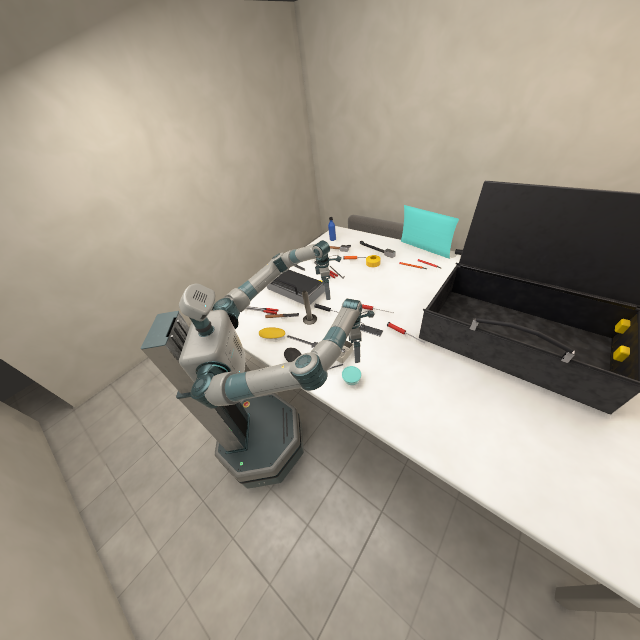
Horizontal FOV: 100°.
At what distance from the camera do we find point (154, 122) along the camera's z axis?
213.3cm

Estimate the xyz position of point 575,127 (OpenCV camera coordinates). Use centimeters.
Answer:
(194.6, -146.6, 203.1)

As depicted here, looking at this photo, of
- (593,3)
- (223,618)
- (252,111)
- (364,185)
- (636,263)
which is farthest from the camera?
(364,185)

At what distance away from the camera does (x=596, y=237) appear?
1263 mm

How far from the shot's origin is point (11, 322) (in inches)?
74.83

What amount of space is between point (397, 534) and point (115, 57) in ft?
11.683

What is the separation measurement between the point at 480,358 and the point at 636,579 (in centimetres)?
84.0

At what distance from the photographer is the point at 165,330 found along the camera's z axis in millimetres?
1088

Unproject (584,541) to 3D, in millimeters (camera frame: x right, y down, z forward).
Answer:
(878, 735, 885)

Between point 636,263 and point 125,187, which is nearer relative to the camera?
point 636,263

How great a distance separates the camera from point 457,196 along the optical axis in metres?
2.808

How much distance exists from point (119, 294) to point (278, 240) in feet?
6.415

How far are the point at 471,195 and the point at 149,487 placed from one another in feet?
12.339

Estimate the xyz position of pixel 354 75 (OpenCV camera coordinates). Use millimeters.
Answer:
(352, -2492, 2719)

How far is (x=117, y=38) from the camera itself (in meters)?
1.815

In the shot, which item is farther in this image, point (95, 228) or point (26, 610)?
point (95, 228)

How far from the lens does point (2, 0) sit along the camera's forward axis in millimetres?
1438

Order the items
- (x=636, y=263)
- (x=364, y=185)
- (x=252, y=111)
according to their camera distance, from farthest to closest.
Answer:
1. (x=364, y=185)
2. (x=252, y=111)
3. (x=636, y=263)

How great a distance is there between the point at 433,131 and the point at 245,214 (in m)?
2.118

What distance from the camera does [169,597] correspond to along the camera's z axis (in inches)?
56.61

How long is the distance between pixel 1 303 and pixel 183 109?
2.005 metres

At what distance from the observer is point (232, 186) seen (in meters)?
2.842

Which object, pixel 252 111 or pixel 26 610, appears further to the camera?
pixel 252 111
